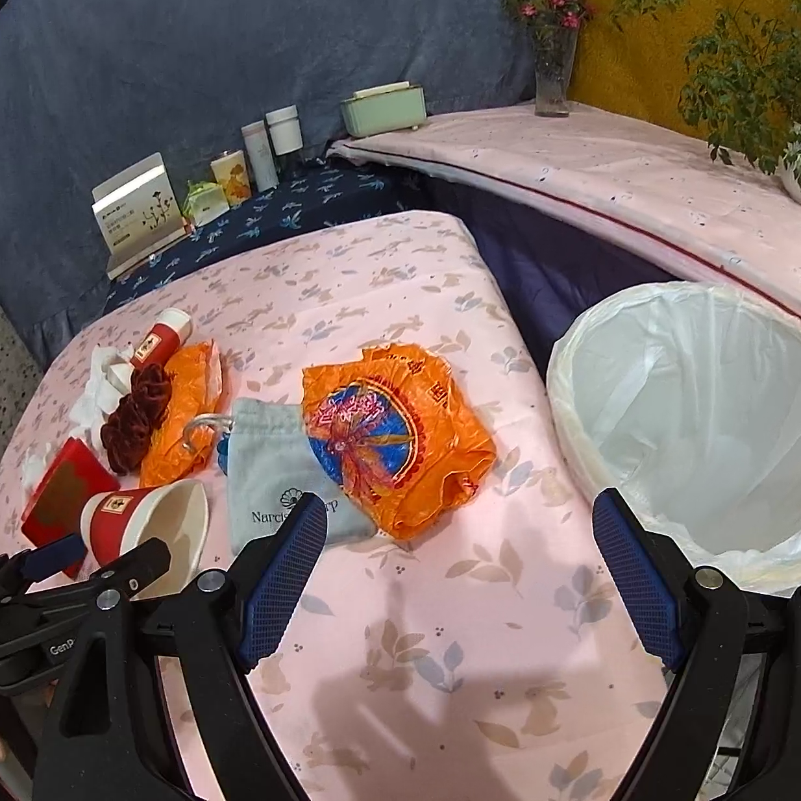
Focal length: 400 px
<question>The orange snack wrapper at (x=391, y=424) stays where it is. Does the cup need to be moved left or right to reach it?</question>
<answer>right</answer>
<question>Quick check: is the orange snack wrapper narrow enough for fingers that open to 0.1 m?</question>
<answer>Yes.</answer>
